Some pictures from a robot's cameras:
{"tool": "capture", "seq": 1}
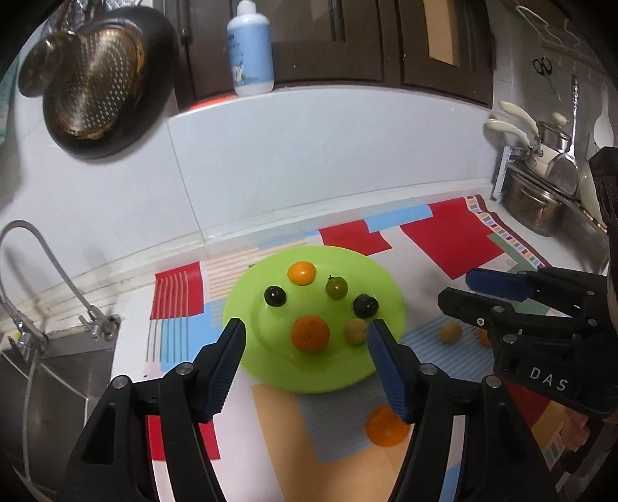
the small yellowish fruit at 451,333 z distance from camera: 0.224 meters
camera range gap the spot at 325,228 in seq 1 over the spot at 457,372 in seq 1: 0.193 meters
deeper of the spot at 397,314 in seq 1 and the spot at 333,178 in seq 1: The spot at 333,178 in seq 1
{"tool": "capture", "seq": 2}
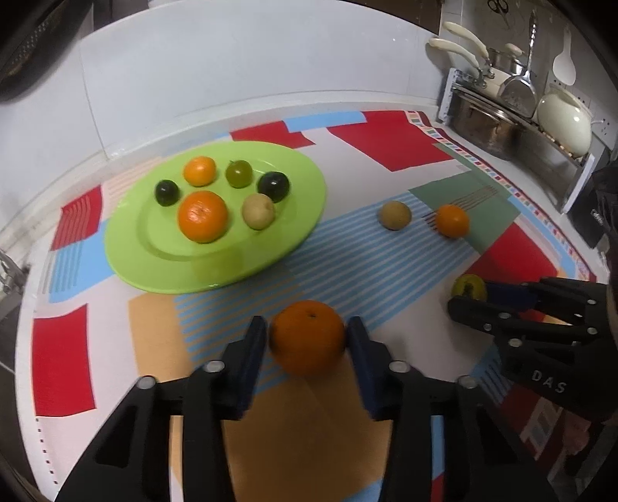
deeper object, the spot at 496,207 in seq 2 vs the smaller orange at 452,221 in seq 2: The spot at 496,207 in seq 2
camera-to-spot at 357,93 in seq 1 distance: 0.282 meters
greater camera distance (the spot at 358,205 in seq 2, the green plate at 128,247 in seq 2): The spot at 358,205 in seq 2
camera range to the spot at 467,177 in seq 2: 0.285 meters
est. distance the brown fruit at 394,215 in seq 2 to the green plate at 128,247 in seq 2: 0.228 meters
